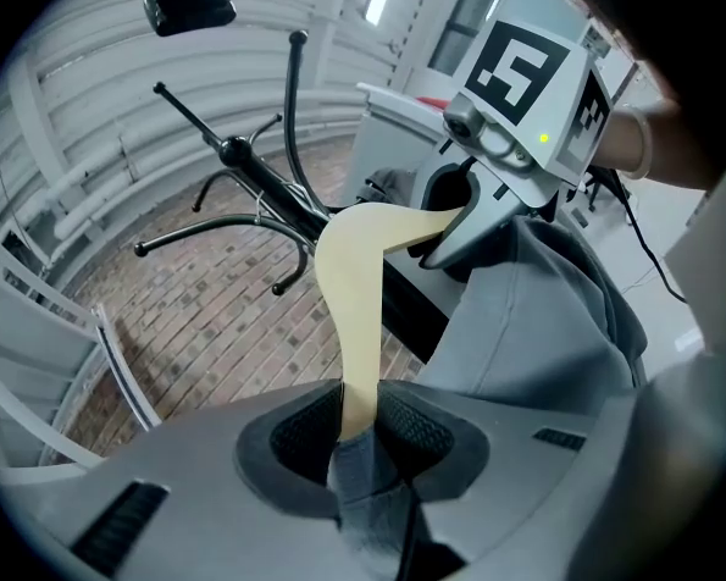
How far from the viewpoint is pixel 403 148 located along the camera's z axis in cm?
33.0

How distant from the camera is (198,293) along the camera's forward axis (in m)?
0.547

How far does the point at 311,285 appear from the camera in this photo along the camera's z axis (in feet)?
2.341

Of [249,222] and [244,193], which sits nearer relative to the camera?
[249,222]

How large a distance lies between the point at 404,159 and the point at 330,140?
1.741m

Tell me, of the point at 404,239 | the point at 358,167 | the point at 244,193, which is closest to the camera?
the point at 404,239

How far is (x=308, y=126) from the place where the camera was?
123.0cm

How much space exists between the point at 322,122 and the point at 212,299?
1.778m

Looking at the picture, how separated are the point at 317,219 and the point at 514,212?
17.3 cm

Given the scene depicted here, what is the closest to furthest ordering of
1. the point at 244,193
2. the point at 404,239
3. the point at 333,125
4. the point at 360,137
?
the point at 404,239 → the point at 360,137 → the point at 244,193 → the point at 333,125

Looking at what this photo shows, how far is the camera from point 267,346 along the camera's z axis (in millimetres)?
554

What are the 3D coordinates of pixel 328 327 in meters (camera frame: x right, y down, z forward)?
(-0.123, 0.135, 0.650)

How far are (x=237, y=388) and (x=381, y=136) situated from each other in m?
0.780

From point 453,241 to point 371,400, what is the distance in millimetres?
130

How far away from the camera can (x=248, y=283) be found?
24.92 inches

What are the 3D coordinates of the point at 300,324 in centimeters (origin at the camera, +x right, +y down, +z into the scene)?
(-22.0, 11.9, 62.6)

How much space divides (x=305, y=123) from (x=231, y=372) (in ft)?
5.952

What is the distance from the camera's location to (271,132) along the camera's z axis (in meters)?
0.989

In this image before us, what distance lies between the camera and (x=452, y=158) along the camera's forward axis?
0.415 ft

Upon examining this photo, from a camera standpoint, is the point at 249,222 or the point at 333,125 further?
the point at 333,125

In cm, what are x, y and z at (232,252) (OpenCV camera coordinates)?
(-55.1, -16.5, 67.1)

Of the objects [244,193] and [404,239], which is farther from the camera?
[244,193]

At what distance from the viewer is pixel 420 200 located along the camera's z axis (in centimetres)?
16.1
